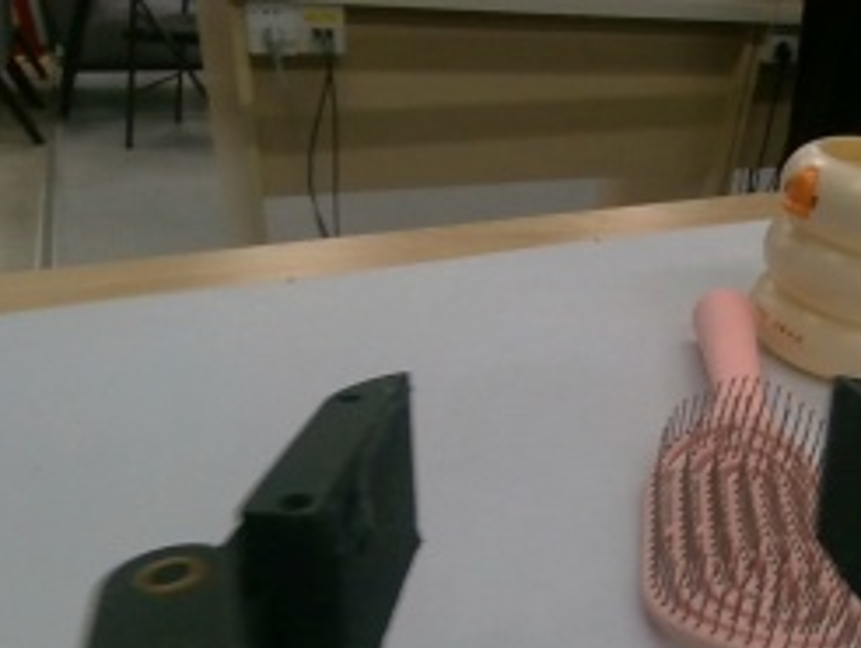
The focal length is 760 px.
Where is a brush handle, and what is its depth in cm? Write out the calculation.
Position in the image: (726, 306)
Opposite edges: (697, 342), (755, 328)
Apparent span = sqrt((755 - 697)^2 + (342 - 328)^2) = 60 px
True span ≈ 2.8 cm
Depth = focal length * true span / apparent span = 760 * 2.8 / 60 = 35.5 cm
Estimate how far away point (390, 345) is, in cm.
36.7
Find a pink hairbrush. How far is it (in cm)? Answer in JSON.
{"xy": [747, 593], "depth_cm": 23.7}
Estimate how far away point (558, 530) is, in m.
0.271
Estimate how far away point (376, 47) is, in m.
1.438
